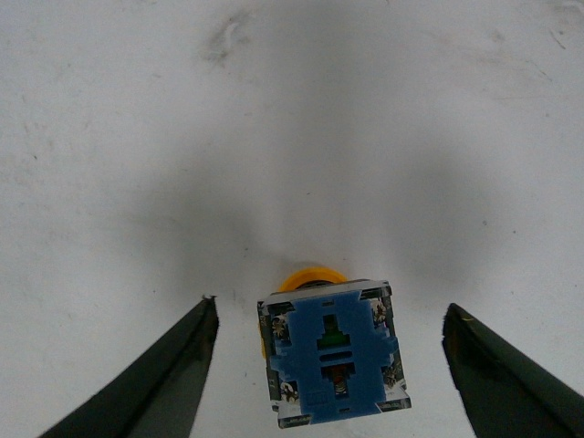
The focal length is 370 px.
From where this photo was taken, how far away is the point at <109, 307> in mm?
159 mm
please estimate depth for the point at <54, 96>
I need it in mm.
169 mm
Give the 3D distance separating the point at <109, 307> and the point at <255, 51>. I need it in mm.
135 mm
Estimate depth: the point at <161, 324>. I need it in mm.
158 mm
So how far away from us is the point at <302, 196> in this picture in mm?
165 mm
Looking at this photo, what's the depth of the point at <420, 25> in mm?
177 mm
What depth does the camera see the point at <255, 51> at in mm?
173 mm
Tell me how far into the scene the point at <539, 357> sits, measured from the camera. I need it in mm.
160 mm
